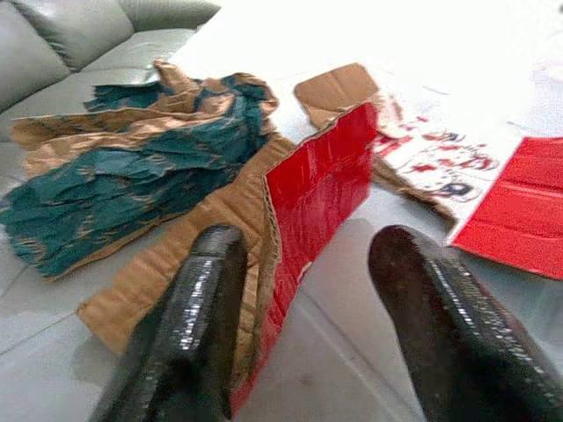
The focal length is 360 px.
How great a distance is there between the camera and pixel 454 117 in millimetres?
241

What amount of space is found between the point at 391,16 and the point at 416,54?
0.186 metres

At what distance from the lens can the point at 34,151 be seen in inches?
5.39

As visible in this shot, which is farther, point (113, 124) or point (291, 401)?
point (113, 124)

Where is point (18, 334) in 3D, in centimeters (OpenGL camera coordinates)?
(-8.4, -4.0, -11.3)

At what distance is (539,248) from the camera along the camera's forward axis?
5.00 inches

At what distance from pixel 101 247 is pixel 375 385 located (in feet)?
0.353

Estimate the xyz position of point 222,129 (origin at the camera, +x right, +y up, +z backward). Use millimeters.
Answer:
(-26, 33, -151)

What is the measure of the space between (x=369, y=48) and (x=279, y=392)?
0.358 meters

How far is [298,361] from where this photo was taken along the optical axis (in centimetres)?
10.7

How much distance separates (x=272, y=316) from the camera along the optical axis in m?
0.098

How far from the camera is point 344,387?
3.99 inches

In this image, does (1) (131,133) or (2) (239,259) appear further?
(1) (131,133)

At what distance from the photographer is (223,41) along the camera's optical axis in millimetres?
367

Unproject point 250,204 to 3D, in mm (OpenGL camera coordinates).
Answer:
(-14, 2, -149)

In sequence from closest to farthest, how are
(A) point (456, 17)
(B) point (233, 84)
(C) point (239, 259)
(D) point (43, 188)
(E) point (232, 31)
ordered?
(C) point (239, 259) < (D) point (43, 188) < (B) point (233, 84) < (E) point (232, 31) < (A) point (456, 17)

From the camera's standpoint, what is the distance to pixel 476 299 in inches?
2.54

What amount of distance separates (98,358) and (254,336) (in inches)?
2.03

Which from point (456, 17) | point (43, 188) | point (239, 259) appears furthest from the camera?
point (456, 17)

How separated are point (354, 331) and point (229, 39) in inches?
13.82

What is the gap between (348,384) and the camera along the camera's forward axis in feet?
0.335

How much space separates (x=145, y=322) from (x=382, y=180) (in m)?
0.142

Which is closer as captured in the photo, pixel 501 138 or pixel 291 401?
pixel 291 401
